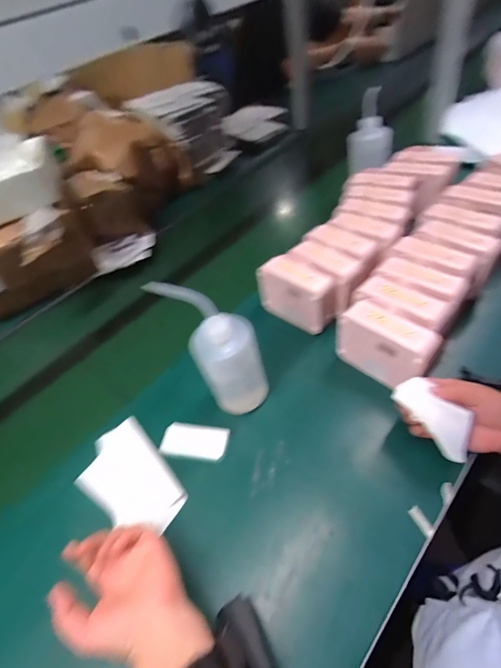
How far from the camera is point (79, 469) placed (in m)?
0.622

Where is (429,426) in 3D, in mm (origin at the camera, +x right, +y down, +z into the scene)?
(201, 105, 371)

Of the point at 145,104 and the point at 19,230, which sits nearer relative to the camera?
the point at 19,230

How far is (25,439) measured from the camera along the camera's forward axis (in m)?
0.608

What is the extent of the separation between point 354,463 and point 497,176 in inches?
22.23

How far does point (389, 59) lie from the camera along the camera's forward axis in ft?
4.489

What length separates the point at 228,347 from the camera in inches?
16.24

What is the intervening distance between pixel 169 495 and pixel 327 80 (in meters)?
1.195

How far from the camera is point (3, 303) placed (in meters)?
0.766

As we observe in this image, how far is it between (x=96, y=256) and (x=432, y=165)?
2.425 feet

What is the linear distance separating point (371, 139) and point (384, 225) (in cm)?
25.5

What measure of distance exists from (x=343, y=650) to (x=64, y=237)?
828mm

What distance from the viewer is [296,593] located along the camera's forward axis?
13.91 inches

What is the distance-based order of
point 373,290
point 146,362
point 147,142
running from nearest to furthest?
point 373,290 < point 146,362 < point 147,142

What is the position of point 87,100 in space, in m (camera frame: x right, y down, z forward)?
(-0.706, -1.008, 1.535)

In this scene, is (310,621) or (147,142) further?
(147,142)

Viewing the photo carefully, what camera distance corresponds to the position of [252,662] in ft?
0.958

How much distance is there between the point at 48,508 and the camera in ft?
1.862

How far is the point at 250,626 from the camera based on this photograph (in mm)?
313

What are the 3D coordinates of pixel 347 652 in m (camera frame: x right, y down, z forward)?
(0.096, 0.315, 0.318)

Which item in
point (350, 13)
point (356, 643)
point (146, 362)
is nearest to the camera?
point (356, 643)

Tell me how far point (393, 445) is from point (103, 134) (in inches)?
46.06

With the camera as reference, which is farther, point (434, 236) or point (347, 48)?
point (347, 48)
